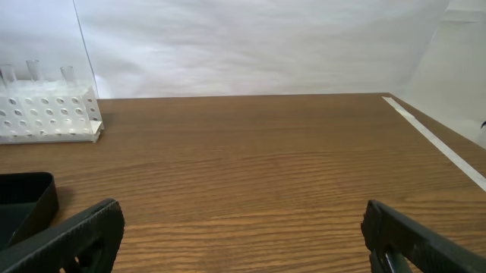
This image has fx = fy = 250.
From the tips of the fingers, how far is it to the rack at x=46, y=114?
43.7 cm
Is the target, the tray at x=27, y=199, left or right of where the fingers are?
left
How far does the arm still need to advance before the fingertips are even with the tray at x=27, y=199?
12.8 cm
